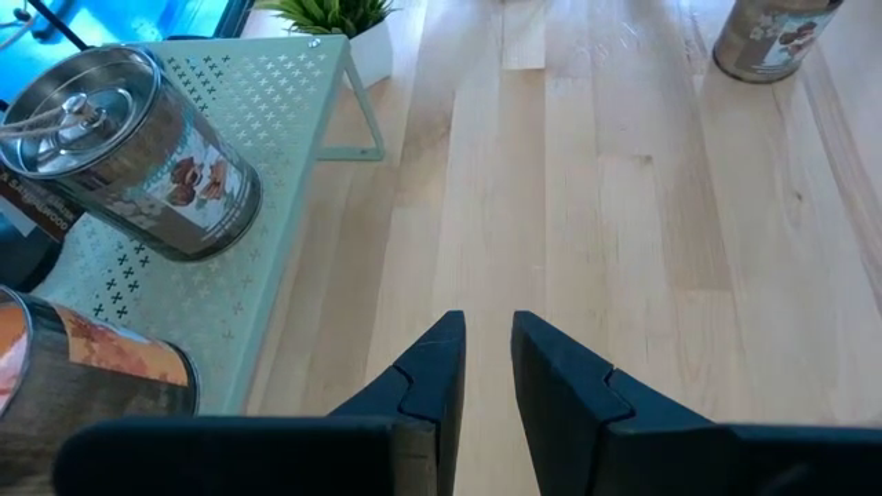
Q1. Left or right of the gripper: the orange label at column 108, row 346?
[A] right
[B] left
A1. [B] left

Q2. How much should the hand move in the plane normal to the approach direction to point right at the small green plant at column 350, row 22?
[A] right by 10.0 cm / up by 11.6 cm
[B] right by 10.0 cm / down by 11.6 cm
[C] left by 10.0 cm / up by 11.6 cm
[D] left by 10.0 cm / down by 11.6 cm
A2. [C] left by 10.0 cm / up by 11.6 cm

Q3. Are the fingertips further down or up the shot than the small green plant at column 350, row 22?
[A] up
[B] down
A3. [B] down

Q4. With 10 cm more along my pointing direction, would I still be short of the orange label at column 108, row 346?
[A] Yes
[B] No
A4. [B] No

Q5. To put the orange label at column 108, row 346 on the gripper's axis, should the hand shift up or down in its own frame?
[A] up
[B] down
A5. [B] down

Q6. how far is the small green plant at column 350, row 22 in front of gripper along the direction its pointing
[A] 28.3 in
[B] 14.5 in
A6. [B] 14.5 in

